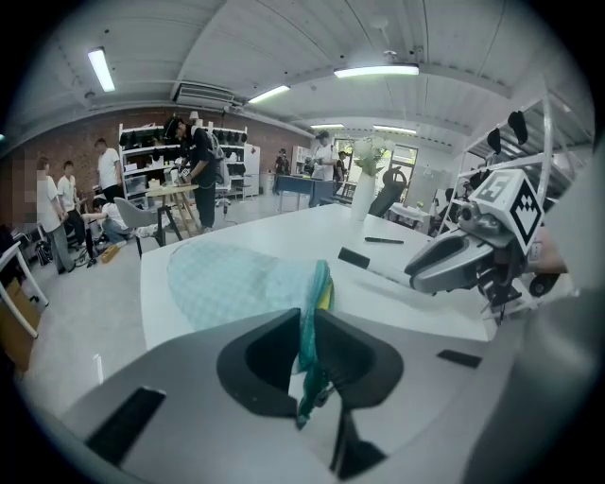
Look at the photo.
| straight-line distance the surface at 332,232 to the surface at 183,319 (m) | 0.38 |
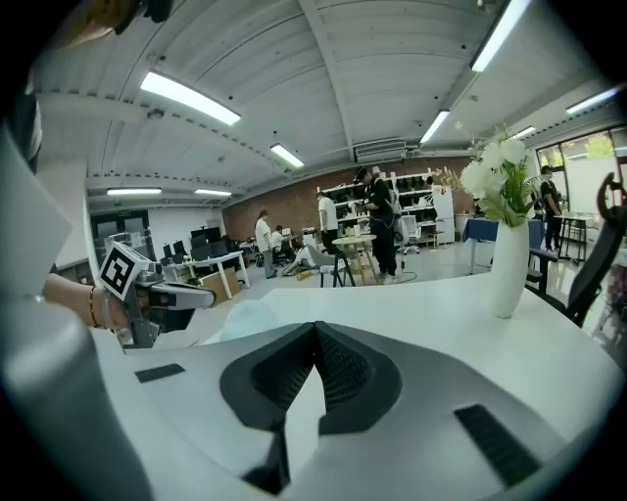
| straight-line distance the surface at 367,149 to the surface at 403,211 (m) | 1.82 |
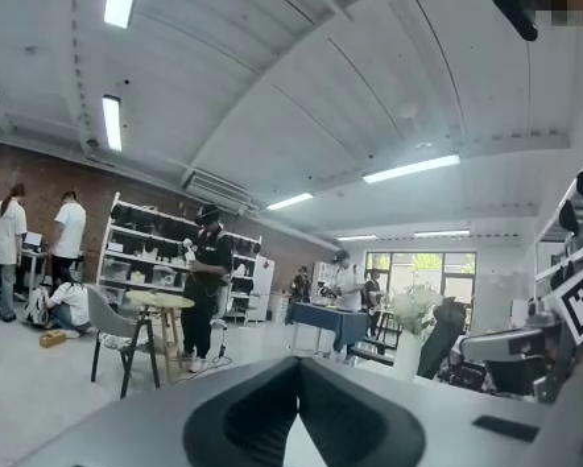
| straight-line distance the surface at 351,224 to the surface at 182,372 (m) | 4.71 |
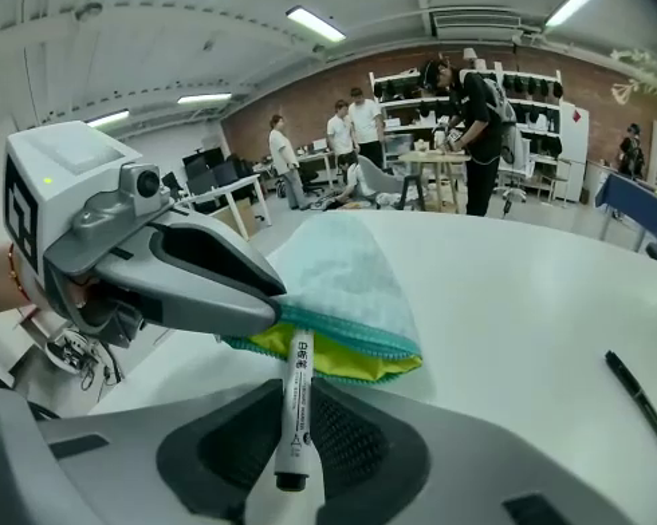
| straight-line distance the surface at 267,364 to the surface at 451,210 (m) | 2.05 |
